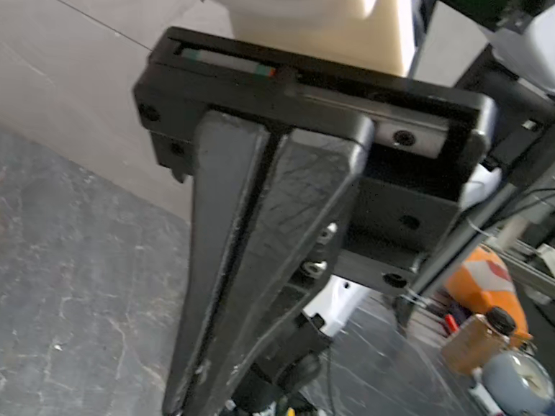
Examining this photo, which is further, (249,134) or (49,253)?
(49,253)

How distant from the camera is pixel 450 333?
869 mm

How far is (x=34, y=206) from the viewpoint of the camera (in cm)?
58.7

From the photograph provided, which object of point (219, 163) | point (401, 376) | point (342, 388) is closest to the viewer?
point (219, 163)

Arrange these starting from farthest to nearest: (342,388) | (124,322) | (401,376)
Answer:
(401,376)
(342,388)
(124,322)

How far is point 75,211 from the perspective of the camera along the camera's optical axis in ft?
2.040

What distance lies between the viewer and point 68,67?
0.699 m

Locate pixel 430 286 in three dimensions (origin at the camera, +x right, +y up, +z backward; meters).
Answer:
(0.227, -0.116, -0.807)

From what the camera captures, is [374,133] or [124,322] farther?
[124,322]

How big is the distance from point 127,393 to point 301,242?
0.408m

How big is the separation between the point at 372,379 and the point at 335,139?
606 millimetres

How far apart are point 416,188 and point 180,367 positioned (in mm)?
83

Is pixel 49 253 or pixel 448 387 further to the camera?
pixel 448 387

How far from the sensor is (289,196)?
0.418 ft

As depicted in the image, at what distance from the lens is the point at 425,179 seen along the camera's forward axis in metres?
0.152

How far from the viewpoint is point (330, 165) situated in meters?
0.129

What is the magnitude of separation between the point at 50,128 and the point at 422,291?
2.115 ft

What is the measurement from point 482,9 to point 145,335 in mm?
437

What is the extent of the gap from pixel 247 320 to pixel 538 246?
4.560 feet

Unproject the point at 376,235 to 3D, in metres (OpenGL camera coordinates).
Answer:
(0.031, -0.009, -0.170)

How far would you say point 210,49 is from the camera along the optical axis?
0.152 m

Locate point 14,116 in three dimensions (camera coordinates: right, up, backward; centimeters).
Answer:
(-43.6, 14.2, -73.9)

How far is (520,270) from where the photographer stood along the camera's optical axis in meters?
1.214
